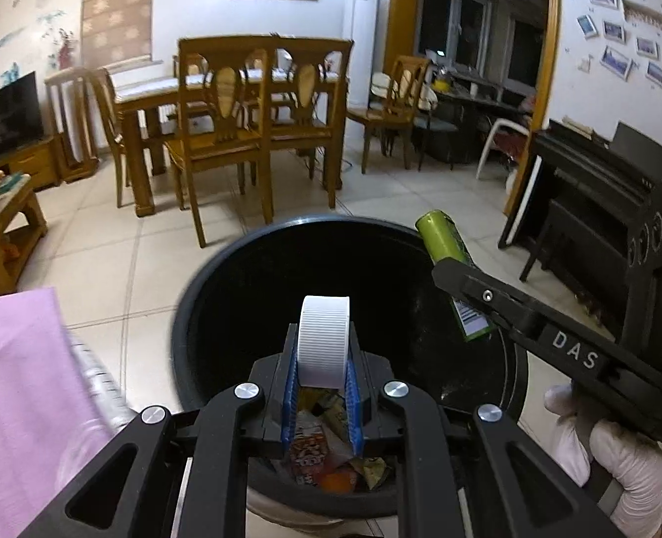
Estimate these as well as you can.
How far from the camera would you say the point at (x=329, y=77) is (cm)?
145.6
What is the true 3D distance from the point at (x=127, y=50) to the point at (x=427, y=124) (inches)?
122.1
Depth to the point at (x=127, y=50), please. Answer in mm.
1962
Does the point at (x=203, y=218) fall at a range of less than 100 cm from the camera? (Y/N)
N.
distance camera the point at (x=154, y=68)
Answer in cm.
223.4
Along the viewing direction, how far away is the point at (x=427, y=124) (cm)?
236.2
